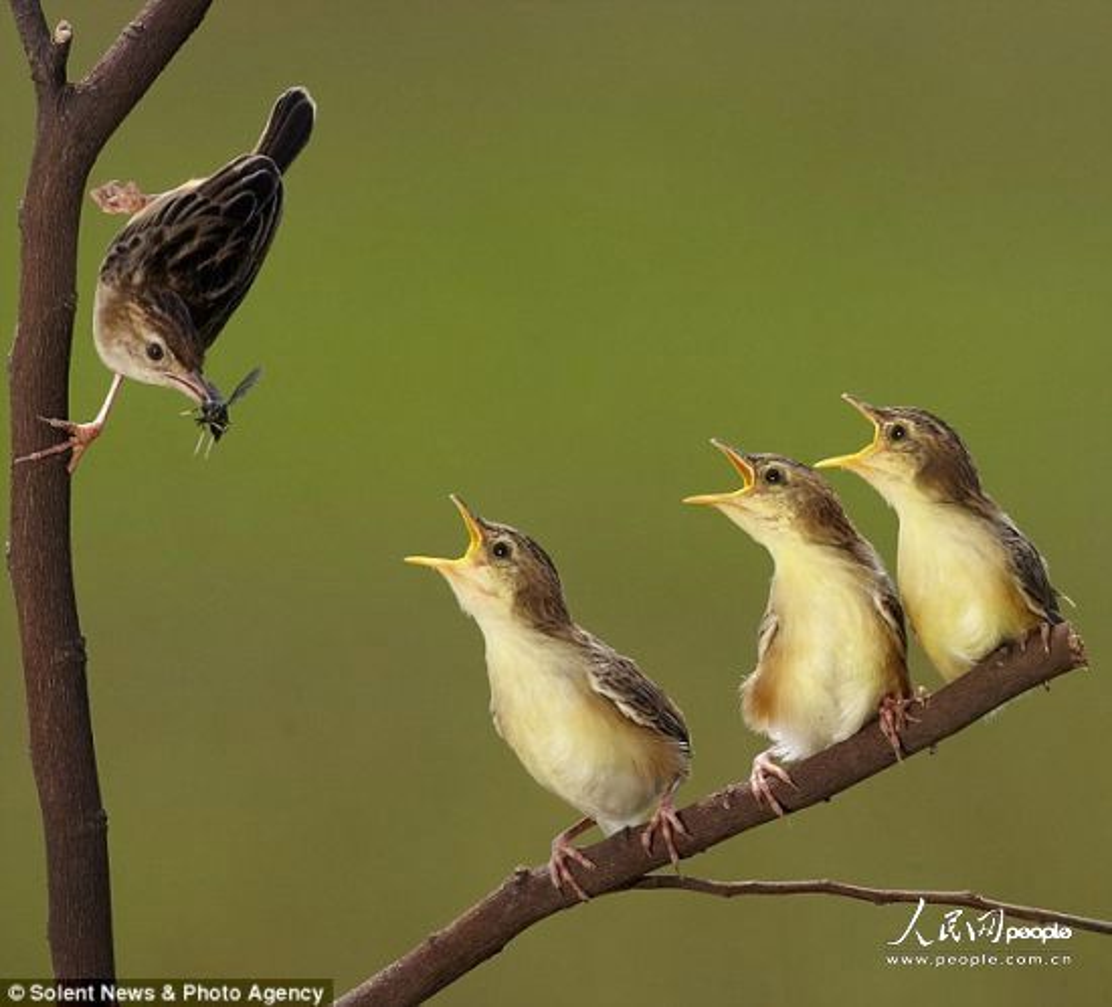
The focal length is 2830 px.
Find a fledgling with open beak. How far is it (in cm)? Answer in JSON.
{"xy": [569, 698], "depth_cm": 55.1}
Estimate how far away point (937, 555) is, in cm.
53.5
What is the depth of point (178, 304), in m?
0.586
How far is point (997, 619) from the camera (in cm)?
53.4
